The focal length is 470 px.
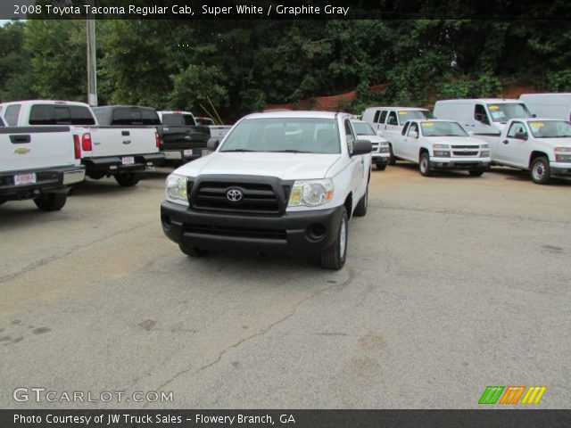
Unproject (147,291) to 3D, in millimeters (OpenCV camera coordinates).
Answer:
(-1378, 772, 4668)

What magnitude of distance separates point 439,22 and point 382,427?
26.5 m

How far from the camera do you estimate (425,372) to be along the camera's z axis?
10.5ft

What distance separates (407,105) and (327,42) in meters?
5.66

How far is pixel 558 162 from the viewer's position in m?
12.1

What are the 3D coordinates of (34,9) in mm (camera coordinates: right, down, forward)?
(-14660, -11952, 27250)

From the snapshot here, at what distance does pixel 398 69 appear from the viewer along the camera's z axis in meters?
26.4

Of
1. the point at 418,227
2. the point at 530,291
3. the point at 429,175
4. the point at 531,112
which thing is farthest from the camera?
the point at 531,112

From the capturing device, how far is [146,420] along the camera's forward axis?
9.00 ft

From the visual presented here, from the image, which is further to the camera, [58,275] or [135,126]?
[135,126]

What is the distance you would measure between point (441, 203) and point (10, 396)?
8.51m

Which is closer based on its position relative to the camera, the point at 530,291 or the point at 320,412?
the point at 320,412

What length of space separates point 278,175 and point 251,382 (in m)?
2.25

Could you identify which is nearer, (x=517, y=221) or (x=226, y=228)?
(x=226, y=228)

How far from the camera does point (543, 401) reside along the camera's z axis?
9.48 ft

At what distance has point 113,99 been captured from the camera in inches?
1035

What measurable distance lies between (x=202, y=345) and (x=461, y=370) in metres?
1.89

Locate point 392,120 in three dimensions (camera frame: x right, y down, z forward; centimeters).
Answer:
(422, -369, 1847)

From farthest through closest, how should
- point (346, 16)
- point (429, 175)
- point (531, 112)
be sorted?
point (346, 16), point (531, 112), point (429, 175)

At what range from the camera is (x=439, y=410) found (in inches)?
111

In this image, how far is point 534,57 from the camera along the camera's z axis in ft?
79.5

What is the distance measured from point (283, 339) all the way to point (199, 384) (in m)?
0.83

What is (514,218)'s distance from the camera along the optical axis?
8.22 metres
